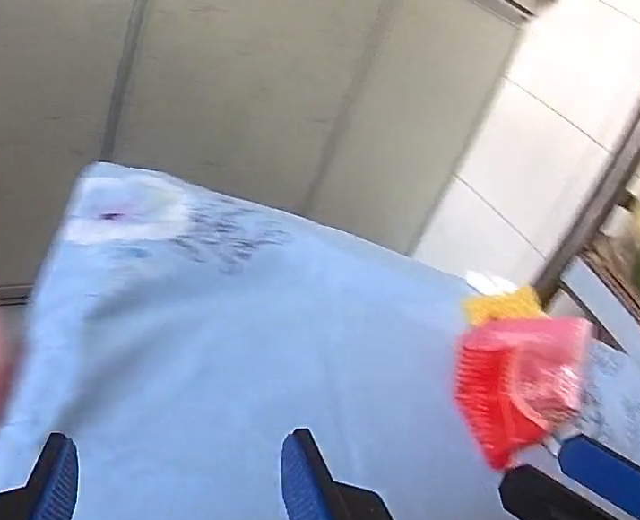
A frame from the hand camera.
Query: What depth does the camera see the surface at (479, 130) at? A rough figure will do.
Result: I'd say 116 centimeters.
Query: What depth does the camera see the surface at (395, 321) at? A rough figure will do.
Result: I'd say 37 centimeters.
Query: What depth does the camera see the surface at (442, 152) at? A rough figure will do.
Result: I'd say 115 centimeters.
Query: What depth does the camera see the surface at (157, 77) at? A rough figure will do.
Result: I'd say 70 centimeters.
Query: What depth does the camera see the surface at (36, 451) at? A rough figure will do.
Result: I'd say 18 centimeters.
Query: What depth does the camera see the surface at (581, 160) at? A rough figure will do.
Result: I'd say 99 centimeters.
